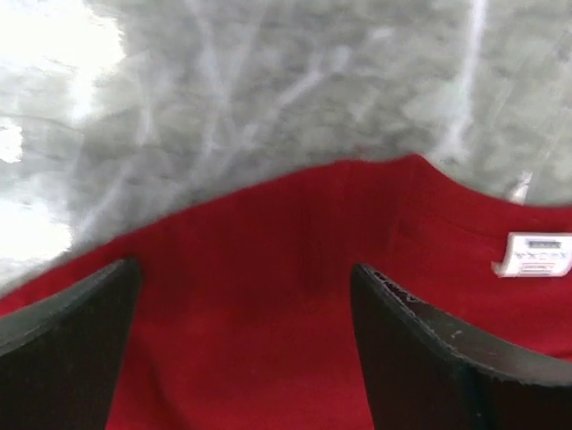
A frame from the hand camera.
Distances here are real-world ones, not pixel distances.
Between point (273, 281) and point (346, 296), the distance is 3cm.
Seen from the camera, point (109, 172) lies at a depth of 14cm.
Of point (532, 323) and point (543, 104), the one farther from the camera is point (532, 323).
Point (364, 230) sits 16cm from the camera.
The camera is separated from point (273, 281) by 16cm.
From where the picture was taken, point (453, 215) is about 17cm away.
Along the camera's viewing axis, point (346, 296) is 17cm out.
